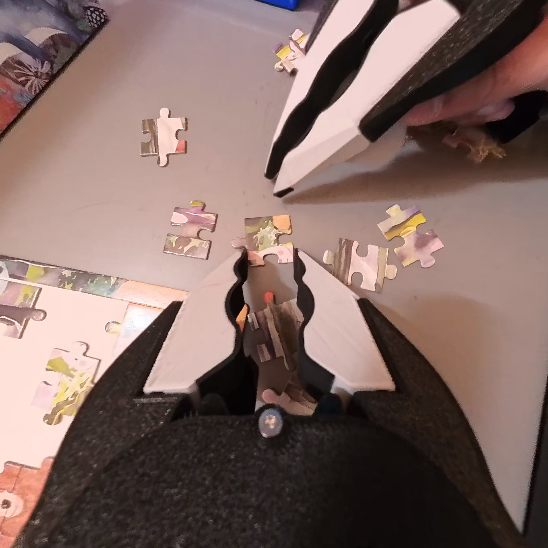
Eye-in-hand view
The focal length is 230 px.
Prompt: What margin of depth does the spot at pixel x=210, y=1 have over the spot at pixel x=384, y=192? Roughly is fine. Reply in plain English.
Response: 4 centimetres farther.

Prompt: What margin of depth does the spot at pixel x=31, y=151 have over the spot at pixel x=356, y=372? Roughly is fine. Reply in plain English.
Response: 11 centimetres farther.

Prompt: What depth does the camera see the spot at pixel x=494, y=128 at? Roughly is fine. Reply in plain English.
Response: It's about 16 centimetres away.

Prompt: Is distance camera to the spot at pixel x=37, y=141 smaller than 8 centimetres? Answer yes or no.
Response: no

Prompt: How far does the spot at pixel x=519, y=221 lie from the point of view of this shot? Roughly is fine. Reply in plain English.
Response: The depth is 16 centimetres.

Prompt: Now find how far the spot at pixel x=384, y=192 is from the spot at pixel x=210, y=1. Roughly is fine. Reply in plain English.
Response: I get 23 centimetres.

